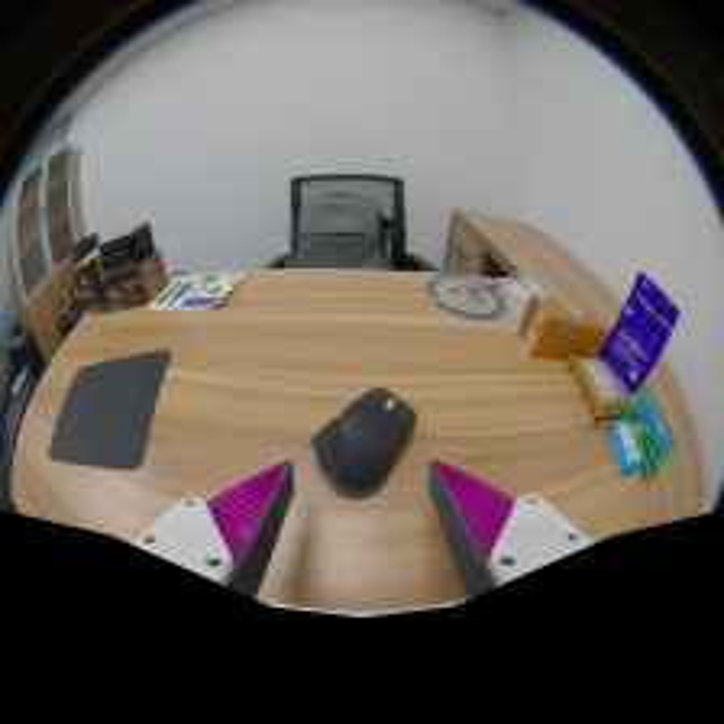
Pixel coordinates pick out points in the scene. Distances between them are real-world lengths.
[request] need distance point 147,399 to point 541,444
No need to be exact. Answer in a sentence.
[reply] Measured in 3D, the distance from point 147,399 to point 541,444 is 0.50m.
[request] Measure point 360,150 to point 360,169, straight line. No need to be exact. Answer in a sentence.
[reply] Point 360,150 and point 360,169 are 0.12m apart.
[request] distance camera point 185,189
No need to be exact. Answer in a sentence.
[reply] Relative to the camera, point 185,189 sits at a depth of 1.26m.
